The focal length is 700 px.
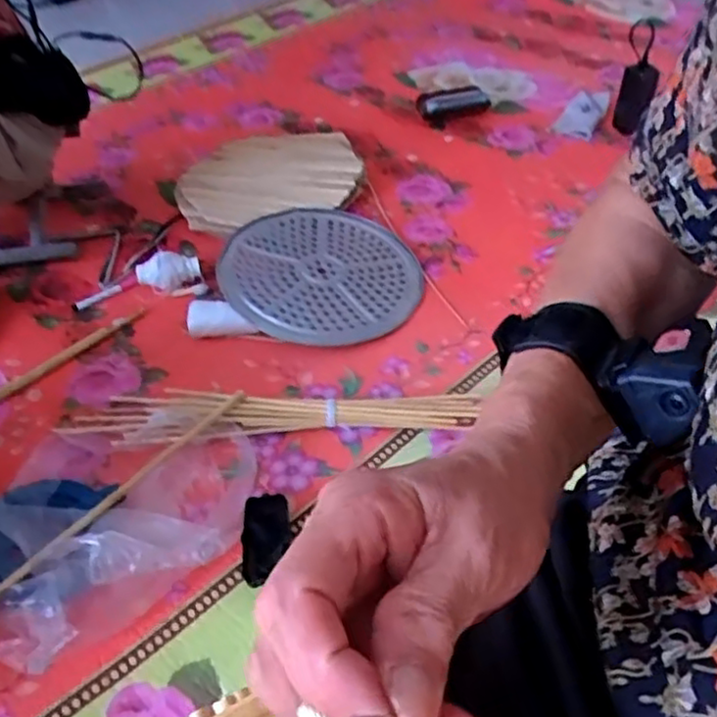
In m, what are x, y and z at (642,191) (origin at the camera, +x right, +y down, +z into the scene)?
(0.145, -0.086, 0.358)

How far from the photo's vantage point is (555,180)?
138.9 centimetres

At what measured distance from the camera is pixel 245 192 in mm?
1262

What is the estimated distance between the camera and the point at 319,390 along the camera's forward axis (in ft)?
3.194

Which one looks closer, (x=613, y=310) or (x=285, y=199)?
(x=613, y=310)

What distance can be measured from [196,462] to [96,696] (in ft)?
0.905

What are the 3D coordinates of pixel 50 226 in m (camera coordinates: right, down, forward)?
(-0.547, -0.234, 1.240)

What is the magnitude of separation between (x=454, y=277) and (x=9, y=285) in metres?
0.732

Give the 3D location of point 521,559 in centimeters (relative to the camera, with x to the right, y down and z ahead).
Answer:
(5.2, 6.4, 22.2)

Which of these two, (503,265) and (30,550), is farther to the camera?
(503,265)

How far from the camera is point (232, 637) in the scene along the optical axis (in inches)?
28.32

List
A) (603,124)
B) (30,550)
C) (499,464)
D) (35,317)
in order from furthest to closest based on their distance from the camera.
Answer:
(603,124), (35,317), (30,550), (499,464)

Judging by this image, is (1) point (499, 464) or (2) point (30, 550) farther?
(2) point (30, 550)

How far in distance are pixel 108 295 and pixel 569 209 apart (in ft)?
2.788

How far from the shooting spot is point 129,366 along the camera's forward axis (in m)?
1.007

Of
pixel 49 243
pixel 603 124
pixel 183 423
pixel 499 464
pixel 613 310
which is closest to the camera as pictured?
pixel 499 464

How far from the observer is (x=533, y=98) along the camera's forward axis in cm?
174.9

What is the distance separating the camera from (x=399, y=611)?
197 mm

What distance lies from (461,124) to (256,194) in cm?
62.2

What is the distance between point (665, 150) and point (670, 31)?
2.033 m

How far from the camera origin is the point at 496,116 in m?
1.674

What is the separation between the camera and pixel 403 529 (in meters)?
0.213

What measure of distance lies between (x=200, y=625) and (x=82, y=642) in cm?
11.5
